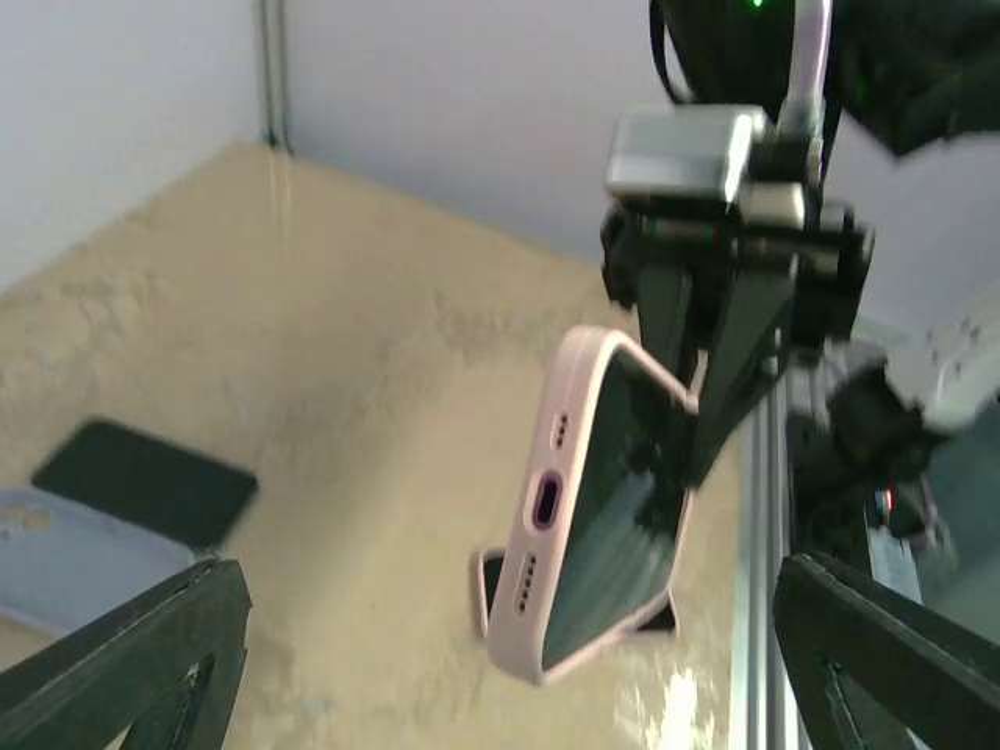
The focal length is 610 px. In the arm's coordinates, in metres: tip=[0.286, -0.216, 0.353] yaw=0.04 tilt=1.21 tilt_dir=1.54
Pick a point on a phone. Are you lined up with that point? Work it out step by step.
Phone: at (596, 539)
Going straight down, the gripper lands at: (480, 665)
Gap right in the picture: about 0.025 m
Gap up in the picture: about 0.026 m
Picture right, in the arm's axes = (cos(yaw), sin(yaw)) = (cos(0.04), sin(0.04)) = (0.999, 0.040)
Picture up, in the arm's axes = (-sin(yaw), cos(yaw)) = (-0.040, 0.999)
Move = gap right * picture right + gap up * picture up = 0.025 * (0.999, 0.040) + 0.026 * (-0.040, 0.999) = (0.024, 0.027) m
New position = tip + move = (0.286, -0.216) + (0.024, 0.027) = (0.310, -0.189) m
Distance to move = sqrt(0.024^2 + 0.027^2) = 0.036 m
Lined up (within 0.02 m)? 0.036 >= 0.02, so no
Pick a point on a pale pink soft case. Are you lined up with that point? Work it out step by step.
Pale pink soft case: at (533, 561)
Going straight down, the gripper lands at: (480, 665)
Gap right in the picture: about 0.009 m
Gap up in the picture: about 0.015 m
Picture right, in the arm's axes = (cos(yaw), sin(yaw)) = (cos(0.04), sin(0.04)) = (0.999, 0.040)
Picture up, in the arm's axes = (-sin(yaw), cos(yaw)) = (-0.040, 0.999)
Move = gap right * picture right + gap up * picture up = 0.009 * (0.999, 0.040) + 0.015 * (-0.040, 0.999) = (0.008, 0.015) m
New position = tip + move = (0.286, -0.216) + (0.008, 0.015) = (0.294, -0.201) m
Distance to move = sqrt(0.008^2 + 0.015^2) = 0.017 m
Lined up (within 0.02 m)? 0.017 < 0.02, so yes
